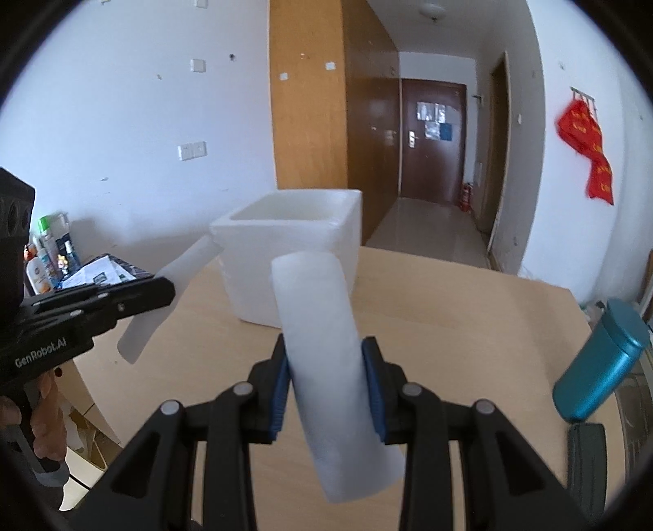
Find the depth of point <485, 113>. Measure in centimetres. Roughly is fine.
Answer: Roughly 216 centimetres.
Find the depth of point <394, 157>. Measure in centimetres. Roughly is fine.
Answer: Roughly 307 centimetres.
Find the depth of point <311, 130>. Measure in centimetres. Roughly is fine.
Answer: Roughly 152 centimetres.
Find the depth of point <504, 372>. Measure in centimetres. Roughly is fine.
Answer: Roughly 25 centimetres.
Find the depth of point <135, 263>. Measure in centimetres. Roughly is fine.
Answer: Roughly 93 centimetres.
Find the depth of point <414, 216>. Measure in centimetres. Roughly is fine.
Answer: Roughly 307 centimetres.
